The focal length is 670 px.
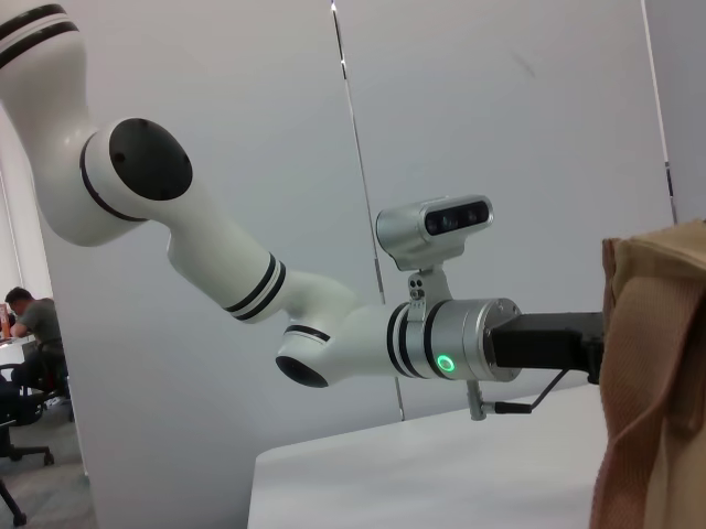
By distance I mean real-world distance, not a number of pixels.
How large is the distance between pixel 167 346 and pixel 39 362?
3086 mm

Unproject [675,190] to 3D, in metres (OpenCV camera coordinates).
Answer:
(0.426, -0.103, 0.912)

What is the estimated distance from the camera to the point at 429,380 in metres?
0.881

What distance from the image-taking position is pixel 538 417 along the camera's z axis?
79.1cm

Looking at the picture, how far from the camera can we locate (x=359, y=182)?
0.873 m

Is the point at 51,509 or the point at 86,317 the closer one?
the point at 86,317

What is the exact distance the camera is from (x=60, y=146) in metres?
0.490

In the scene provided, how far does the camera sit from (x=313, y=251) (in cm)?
87.1

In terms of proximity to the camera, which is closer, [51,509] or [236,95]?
[236,95]

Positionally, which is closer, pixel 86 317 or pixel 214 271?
pixel 214 271

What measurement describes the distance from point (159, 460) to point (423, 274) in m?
0.494

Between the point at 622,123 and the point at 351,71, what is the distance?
1.223 feet

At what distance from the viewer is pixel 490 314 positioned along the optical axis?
1.615ft

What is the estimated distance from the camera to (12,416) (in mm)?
3299

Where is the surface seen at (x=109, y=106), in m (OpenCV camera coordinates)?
(-0.309, -0.198, 0.832)

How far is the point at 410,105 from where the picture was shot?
2.874 feet

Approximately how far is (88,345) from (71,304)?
55 millimetres

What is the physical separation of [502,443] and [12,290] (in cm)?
363.6

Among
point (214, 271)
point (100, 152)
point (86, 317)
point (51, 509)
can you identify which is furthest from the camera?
point (51, 509)

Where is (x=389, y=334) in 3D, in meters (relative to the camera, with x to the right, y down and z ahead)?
(0.024, 0.056, 0.547)

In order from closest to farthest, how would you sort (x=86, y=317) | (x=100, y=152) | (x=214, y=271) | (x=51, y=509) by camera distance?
(x=100, y=152), (x=214, y=271), (x=86, y=317), (x=51, y=509)

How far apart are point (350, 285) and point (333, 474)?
0.852 ft

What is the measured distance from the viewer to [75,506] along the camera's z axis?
2382 millimetres
